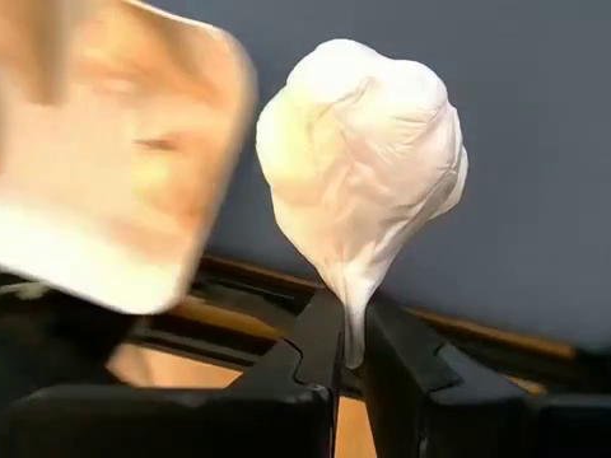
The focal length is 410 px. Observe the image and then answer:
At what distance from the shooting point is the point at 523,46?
0.231 metres

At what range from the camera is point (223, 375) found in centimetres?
31.2

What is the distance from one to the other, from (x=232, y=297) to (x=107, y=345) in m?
0.082

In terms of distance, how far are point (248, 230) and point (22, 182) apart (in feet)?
0.453

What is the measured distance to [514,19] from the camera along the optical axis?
0.226 m

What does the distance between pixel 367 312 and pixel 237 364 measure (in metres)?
0.242

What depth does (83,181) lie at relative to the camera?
23.8 cm

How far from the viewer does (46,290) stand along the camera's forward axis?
219mm

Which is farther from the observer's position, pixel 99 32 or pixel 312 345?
pixel 99 32

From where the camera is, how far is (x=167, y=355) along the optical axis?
1.008ft

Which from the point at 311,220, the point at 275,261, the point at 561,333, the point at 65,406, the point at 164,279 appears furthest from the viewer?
the point at 561,333

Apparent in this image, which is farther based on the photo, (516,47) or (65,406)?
(516,47)

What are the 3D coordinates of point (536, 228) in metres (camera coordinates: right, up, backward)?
(0.155, 0.000, -0.279)

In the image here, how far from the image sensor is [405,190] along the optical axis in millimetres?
90

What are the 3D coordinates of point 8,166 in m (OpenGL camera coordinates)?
(-0.173, 0.037, -0.234)

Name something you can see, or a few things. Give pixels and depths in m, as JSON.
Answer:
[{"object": "white basket", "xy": [54, 152], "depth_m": 0.231}, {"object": "off-white garlic bulb", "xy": [360, 152], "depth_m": 0.088}]

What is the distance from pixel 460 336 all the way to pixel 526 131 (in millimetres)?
152

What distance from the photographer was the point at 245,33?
227mm
